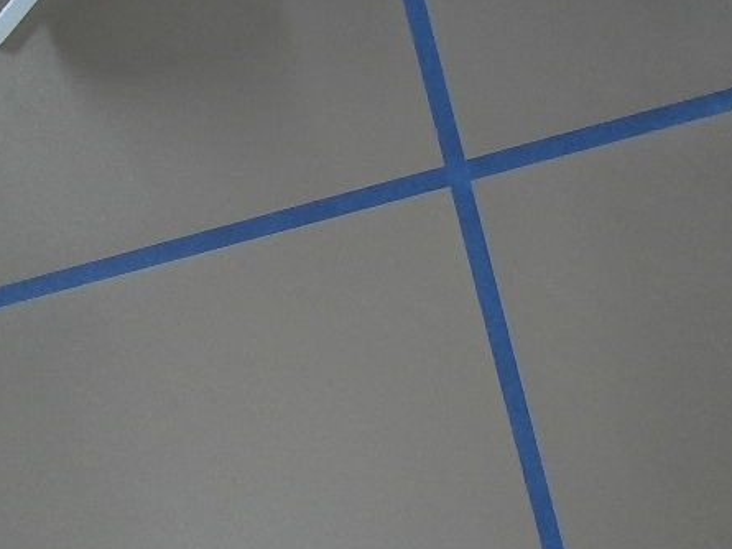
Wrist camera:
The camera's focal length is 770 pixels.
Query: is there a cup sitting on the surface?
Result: no, no cup
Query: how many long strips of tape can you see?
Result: two strips
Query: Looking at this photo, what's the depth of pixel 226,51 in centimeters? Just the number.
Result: 37.2
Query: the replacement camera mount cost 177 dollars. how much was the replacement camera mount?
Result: it cost 177 dollars.
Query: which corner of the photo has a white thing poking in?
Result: it's in the top left corner.
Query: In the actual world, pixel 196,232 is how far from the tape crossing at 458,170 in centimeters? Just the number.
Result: 13.0
